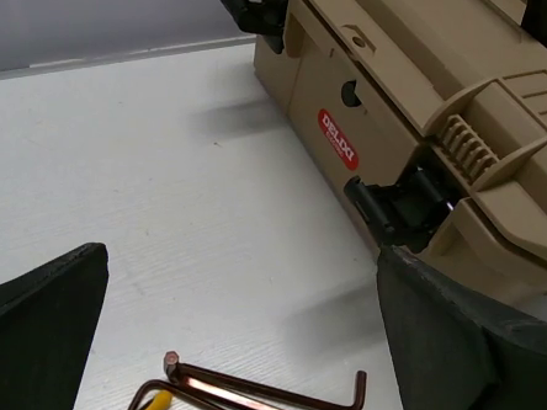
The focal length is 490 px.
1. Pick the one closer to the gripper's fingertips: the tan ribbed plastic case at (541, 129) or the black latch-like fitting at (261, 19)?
tan ribbed plastic case
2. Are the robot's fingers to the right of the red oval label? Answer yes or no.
No
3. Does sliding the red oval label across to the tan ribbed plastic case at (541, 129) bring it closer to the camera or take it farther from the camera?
closer
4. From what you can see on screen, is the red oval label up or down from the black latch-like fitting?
down
